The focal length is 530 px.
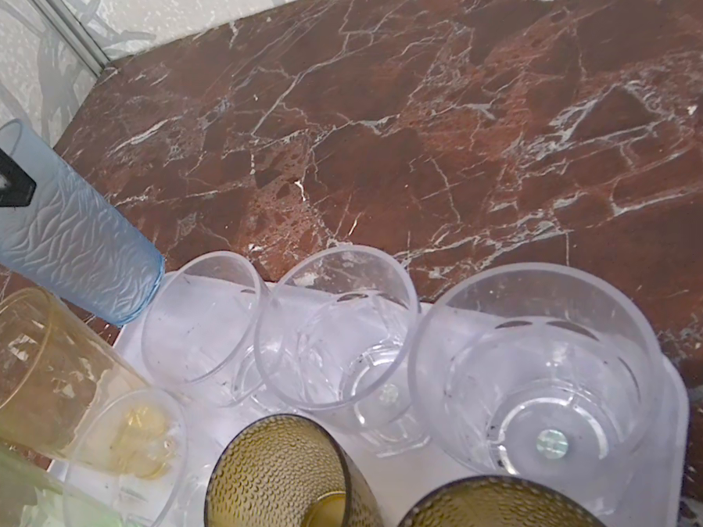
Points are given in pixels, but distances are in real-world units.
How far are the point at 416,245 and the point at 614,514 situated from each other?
7.23 inches

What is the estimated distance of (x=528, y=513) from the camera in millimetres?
204

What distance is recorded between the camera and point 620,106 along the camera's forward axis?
0.386 m

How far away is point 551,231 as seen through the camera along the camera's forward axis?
35.4 cm

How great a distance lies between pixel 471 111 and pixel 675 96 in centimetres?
12.0

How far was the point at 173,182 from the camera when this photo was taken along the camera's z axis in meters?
0.552

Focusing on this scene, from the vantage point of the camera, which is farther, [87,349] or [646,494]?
[87,349]

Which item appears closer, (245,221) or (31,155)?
(31,155)

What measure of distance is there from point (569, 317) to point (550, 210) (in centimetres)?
12.8

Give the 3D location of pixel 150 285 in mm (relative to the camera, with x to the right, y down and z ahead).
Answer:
(-157, 17, 386)

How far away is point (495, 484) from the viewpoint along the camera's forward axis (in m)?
0.189

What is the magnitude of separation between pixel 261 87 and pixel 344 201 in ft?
0.723

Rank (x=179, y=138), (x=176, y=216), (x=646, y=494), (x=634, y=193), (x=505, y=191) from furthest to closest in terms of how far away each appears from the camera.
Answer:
(x=179, y=138)
(x=176, y=216)
(x=505, y=191)
(x=634, y=193)
(x=646, y=494)

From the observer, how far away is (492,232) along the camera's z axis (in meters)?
0.369

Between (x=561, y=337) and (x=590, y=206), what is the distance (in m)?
0.119

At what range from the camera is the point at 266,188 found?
1.586 ft

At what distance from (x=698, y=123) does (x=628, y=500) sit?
0.212 meters

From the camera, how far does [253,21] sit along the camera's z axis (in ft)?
2.215

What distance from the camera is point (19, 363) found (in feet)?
0.897

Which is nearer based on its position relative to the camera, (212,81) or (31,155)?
(31,155)

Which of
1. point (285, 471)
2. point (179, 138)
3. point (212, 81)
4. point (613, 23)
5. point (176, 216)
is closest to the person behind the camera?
point (285, 471)

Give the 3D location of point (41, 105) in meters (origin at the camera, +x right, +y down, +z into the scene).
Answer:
(-0.524, -0.251, 0.807)

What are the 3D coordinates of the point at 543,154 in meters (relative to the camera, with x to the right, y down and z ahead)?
(0.119, -0.067, 0.387)
